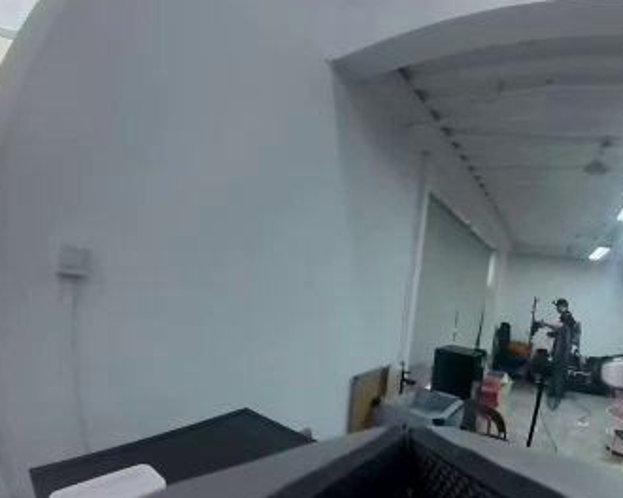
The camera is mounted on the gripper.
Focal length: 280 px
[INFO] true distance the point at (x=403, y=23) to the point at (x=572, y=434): 14.4 ft
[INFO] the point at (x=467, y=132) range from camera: 6.9 ft
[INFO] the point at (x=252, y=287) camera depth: 3.9 ft
